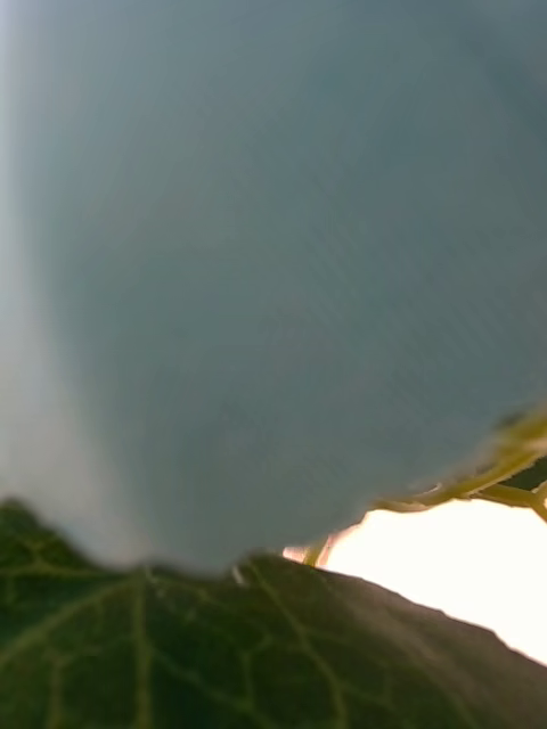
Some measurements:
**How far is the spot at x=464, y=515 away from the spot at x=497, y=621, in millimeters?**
About 84 millimeters apart.

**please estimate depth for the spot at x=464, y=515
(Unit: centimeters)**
Approximately 39.3 centimeters.

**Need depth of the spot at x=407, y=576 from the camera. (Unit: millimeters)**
428 millimeters, roughly.

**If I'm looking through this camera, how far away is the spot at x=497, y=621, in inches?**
13.3 inches, roughly.

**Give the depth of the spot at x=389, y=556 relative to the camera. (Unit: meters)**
The spot at x=389, y=556 sits about 0.457 meters away.

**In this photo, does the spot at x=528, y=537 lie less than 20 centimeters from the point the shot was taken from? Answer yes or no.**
No

